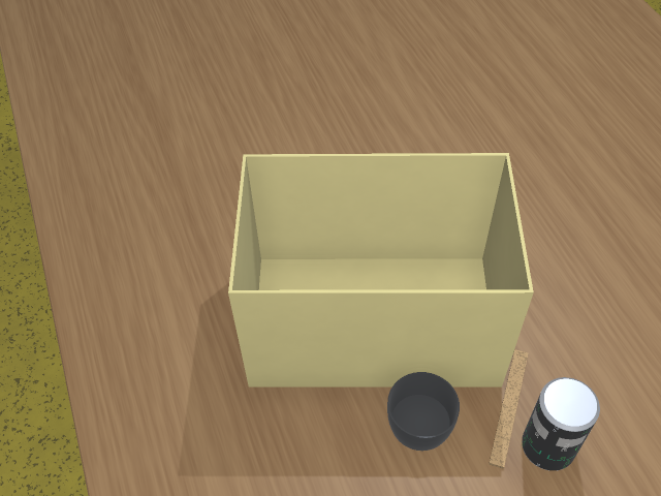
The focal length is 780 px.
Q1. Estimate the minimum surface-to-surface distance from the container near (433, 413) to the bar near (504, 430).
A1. roughly 53 millimetres

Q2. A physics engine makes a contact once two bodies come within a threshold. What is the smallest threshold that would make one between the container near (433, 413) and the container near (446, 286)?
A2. roughly 6 millimetres

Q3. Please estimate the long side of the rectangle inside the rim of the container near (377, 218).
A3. roughly 323 millimetres

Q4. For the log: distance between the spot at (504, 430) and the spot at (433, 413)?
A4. roughly 90 millimetres

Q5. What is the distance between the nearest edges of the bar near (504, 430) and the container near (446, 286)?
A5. roughly 5 millimetres

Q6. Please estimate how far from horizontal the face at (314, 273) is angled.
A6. roughly 0 deg

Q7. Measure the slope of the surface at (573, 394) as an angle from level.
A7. roughly 0 deg

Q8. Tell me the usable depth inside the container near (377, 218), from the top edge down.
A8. roughly 215 millimetres

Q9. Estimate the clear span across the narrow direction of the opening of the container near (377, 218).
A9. roughly 201 millimetres

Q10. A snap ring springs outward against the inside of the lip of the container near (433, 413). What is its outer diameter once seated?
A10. roughly 84 millimetres

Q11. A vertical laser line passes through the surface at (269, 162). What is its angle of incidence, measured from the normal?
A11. roughly 90 deg

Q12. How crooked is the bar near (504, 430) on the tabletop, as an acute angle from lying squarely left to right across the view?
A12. roughly 71 deg

